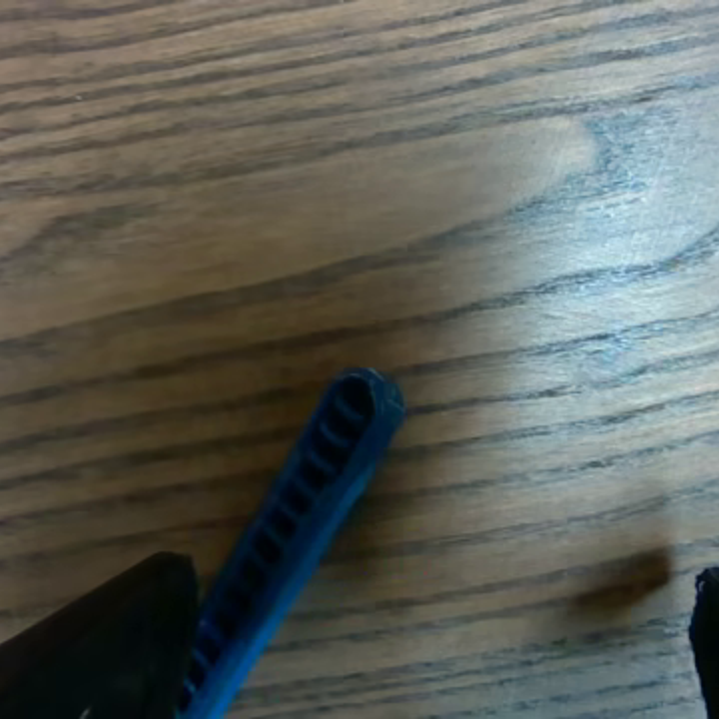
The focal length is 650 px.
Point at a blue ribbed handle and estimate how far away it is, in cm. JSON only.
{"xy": [316, 488], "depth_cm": 9.6}
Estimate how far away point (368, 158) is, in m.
0.102
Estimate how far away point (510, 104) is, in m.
0.101
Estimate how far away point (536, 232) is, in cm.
10.3
